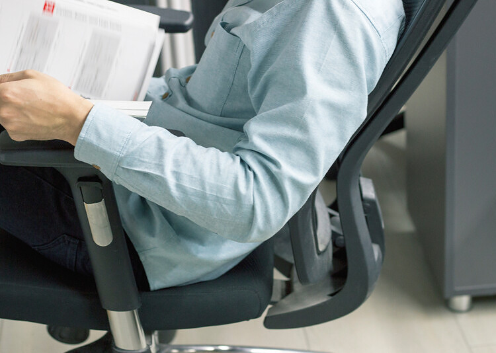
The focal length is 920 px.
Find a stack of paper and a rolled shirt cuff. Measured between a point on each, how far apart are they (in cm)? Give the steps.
Stack of paper: at (129, 107), depth: about 152.7 cm
Rolled shirt cuff: at (104, 138), depth: about 144.6 cm
Offset across the image: about 6.1 cm
Depth offset = 152.7 - 144.6 = 8.1 cm
Total distance = sqrt(offset across the image^2 + depth offset^2) = sqrt(6.1^2 + 8.1^2) = 10.1 cm
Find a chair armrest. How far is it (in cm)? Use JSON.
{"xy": [170, 18], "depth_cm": 208.9}
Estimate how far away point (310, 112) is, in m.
1.415
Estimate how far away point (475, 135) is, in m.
2.270
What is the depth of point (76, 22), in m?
1.617
